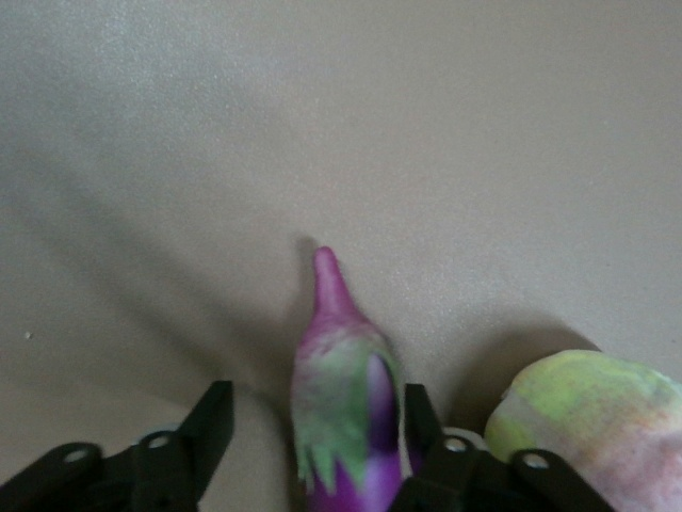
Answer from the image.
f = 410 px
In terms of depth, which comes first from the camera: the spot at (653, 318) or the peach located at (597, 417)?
The peach located at (597, 417).
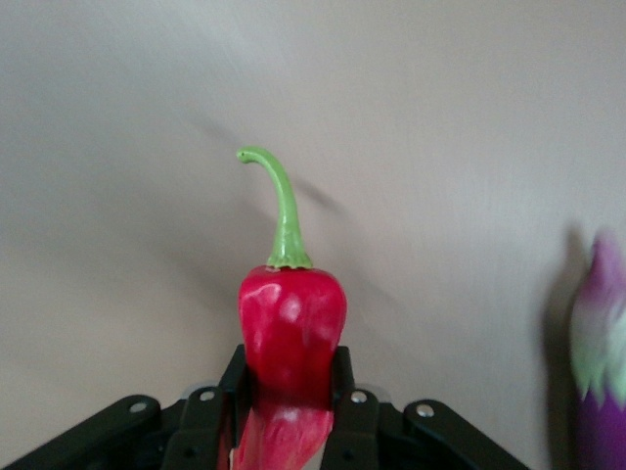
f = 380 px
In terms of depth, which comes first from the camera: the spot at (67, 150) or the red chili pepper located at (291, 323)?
The red chili pepper located at (291, 323).
